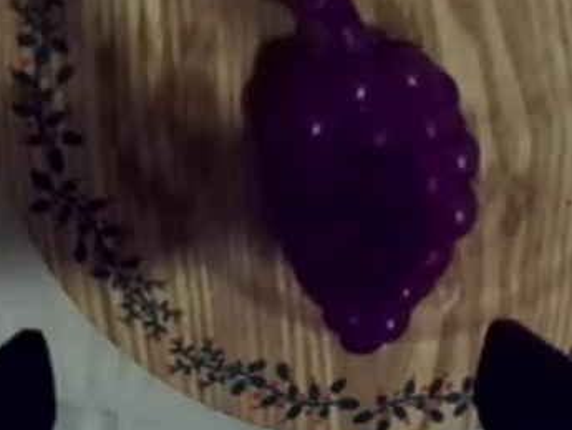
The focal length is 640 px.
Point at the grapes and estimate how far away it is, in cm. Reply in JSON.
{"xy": [365, 185], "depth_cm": 23.1}
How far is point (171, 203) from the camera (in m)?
0.268
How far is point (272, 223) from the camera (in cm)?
24.8
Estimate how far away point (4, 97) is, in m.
0.254
